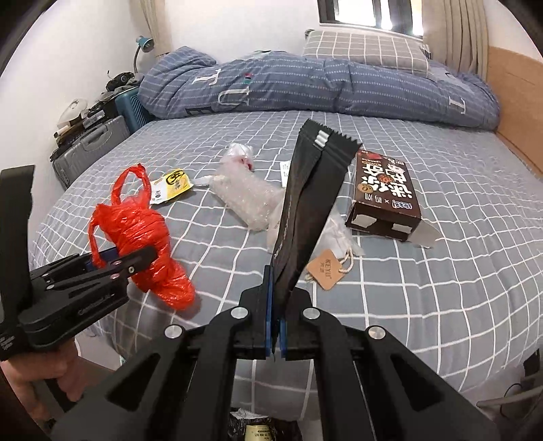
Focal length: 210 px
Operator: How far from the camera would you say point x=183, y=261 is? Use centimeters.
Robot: Its depth is about 24.5 centimeters.
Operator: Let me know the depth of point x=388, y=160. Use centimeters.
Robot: Close to 29.9 centimeters.
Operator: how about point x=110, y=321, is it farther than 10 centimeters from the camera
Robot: Yes
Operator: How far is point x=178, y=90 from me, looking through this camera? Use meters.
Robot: I'd say 0.803 meters.
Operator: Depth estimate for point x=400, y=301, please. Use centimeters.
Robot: Estimated at 17.5 centimeters.
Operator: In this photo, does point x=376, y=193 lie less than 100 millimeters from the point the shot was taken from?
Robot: No
